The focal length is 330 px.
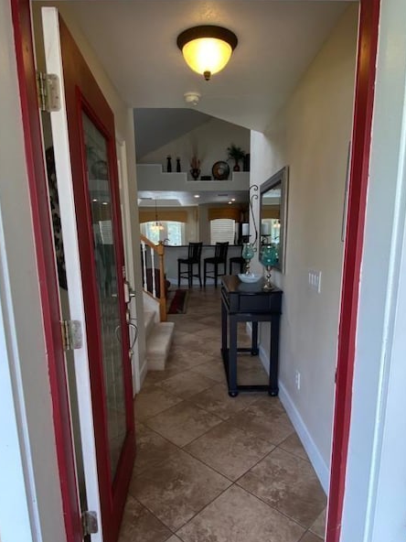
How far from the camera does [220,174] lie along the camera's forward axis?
8.03 metres

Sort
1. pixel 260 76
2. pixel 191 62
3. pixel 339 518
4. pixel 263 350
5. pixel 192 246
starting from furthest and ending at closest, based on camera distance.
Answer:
pixel 192 246
pixel 263 350
pixel 260 76
pixel 191 62
pixel 339 518

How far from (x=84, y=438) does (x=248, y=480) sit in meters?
1.15

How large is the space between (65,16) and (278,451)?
252 centimetres

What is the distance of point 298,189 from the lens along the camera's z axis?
2321mm

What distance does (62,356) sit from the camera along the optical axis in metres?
1.00

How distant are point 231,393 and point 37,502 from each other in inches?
82.7

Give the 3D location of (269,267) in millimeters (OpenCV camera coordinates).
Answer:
(592, -9, 2915)

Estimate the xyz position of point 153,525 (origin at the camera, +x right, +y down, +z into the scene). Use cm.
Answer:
(-24, 124, 148)

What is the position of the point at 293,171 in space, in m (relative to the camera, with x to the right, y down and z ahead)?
(0.66, -0.70, 2.46)

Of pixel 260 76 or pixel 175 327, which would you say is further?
pixel 175 327

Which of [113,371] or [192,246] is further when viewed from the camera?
[192,246]

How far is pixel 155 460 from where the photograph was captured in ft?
6.41

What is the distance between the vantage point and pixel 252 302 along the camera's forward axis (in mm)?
2737

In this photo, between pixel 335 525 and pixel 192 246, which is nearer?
pixel 335 525

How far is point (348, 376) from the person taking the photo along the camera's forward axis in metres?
0.94

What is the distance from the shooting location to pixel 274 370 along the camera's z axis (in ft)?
9.03

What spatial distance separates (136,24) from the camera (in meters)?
1.65

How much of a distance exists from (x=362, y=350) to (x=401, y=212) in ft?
1.21

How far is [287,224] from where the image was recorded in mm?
2570

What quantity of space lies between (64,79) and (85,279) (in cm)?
60

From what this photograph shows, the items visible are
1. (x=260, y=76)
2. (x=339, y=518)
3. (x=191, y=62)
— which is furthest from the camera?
(x=260, y=76)

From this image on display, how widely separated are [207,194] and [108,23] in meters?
7.07
